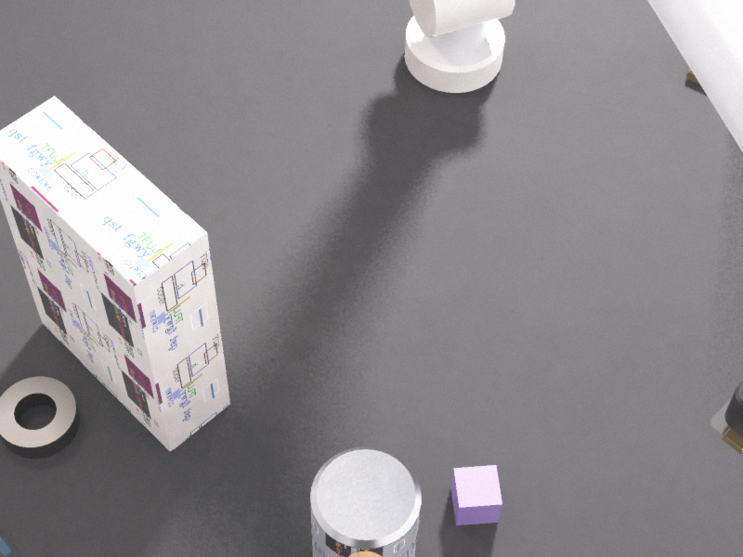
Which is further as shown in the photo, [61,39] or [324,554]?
[61,39]

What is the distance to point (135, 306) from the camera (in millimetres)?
877

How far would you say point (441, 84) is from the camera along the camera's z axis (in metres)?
1.24

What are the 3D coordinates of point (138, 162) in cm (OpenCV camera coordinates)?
(-20.5, -10.2, 120.0)

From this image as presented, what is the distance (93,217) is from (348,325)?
28.9 centimetres

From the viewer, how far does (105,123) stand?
122.5cm

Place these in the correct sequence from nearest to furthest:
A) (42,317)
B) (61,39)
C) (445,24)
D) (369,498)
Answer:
(369,498) < (42,317) < (445,24) < (61,39)

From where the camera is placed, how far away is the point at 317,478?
0.91m

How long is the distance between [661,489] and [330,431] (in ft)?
0.84

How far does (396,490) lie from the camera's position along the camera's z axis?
907mm

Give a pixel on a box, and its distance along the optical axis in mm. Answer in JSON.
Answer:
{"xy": [115, 271], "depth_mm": 862}

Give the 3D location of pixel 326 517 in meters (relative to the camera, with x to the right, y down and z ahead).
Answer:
(-0.030, 0.157, 0.895)

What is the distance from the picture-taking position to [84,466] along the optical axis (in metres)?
1.03

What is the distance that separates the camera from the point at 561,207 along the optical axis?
1182 mm

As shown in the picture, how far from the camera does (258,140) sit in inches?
47.93

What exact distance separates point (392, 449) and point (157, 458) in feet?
0.59

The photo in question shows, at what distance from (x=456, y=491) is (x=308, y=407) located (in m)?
0.14

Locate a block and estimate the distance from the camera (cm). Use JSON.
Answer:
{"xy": [475, 495], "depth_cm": 99.2}

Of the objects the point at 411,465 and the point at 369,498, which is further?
the point at 411,465
